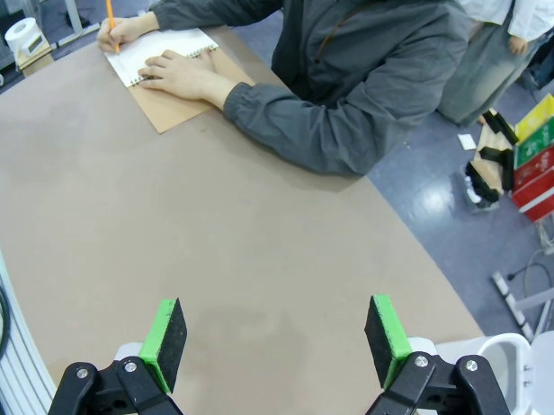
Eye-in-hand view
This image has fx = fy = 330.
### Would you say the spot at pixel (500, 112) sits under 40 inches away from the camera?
No.

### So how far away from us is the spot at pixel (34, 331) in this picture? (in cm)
Maybe 35.6 centimetres.

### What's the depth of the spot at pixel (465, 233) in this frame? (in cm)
Approximately 162.6 centimetres.

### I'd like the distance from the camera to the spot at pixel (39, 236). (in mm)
Roughly 413 millimetres from the viewpoint.

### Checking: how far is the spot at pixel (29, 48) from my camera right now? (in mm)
1210 millimetres, roughly.

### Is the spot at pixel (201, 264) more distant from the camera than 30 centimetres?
Yes.

